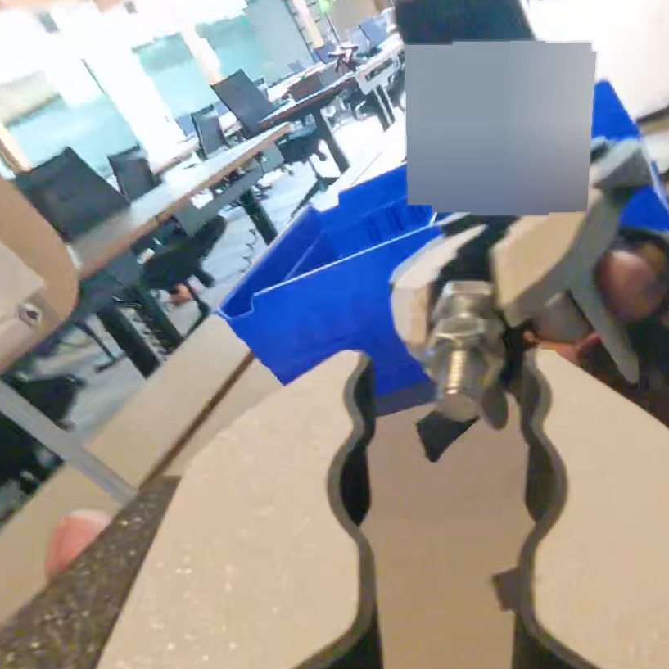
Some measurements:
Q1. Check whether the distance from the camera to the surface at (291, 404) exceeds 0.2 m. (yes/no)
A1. No

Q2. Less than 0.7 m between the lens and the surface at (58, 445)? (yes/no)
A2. Yes

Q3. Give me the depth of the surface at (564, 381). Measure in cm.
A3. I'd estimate 10.7 cm.

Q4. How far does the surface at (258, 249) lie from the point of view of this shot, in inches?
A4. Approximately 160.4 in.

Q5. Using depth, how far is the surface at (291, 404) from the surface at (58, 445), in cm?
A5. 36.5 cm or so.

